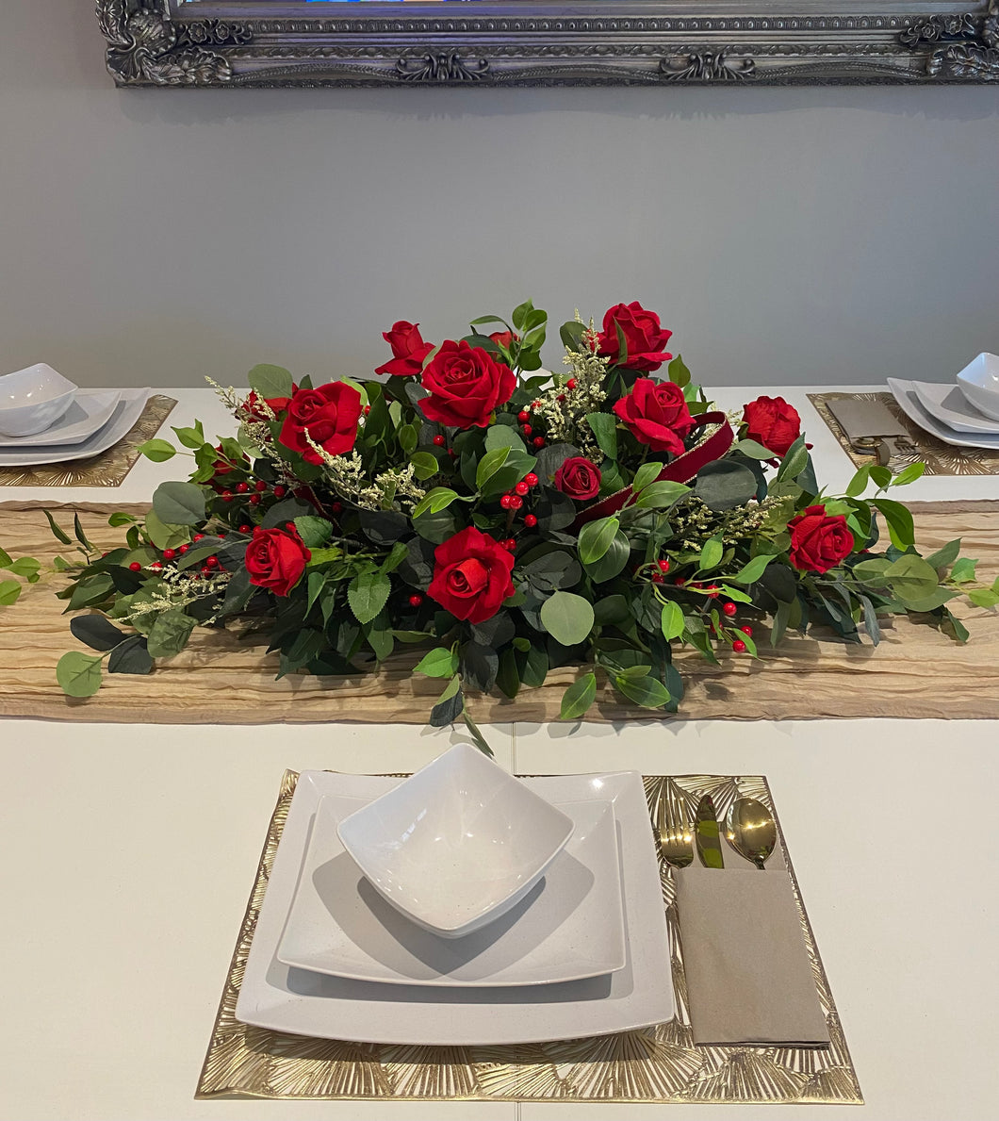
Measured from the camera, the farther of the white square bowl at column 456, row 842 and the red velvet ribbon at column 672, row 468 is the red velvet ribbon.
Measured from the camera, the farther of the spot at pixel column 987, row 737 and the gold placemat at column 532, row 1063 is the spot at pixel column 987, row 737.
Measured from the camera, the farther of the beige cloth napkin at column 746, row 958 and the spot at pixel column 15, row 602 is the spot at pixel column 15, row 602.
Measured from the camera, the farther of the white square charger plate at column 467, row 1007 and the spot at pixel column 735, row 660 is the spot at pixel column 735, row 660.
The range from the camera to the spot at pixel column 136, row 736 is 127.0 cm.
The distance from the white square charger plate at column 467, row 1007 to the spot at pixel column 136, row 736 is 41.9 cm.
